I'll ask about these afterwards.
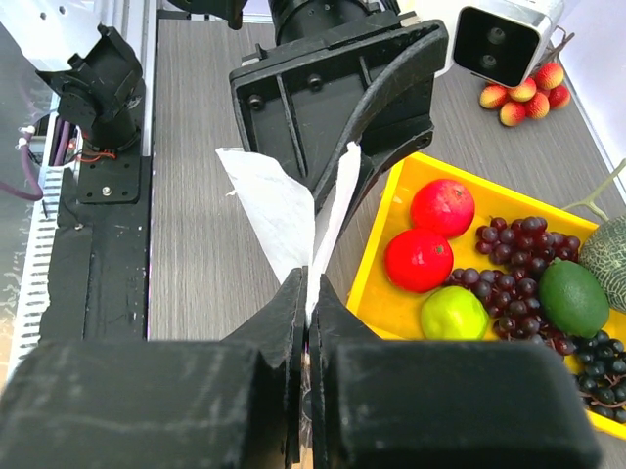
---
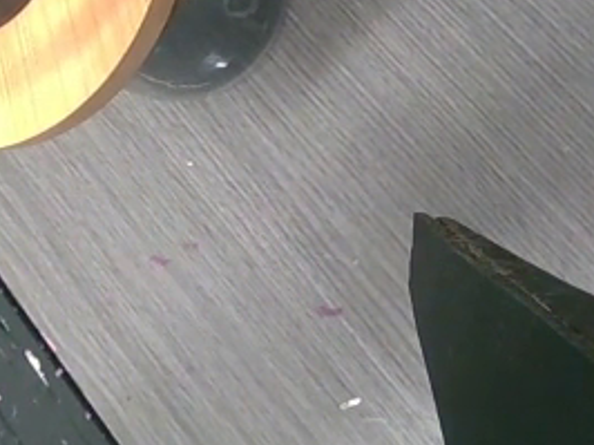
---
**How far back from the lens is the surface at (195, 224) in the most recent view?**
approx. 35.5cm

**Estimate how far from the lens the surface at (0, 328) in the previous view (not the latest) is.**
approx. 39.2cm

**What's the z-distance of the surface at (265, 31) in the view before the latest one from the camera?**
approx. 62.4cm

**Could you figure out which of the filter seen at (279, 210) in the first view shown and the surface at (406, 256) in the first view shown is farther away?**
the surface at (406, 256) in the first view shown

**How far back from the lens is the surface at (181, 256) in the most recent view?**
approx. 35.9cm

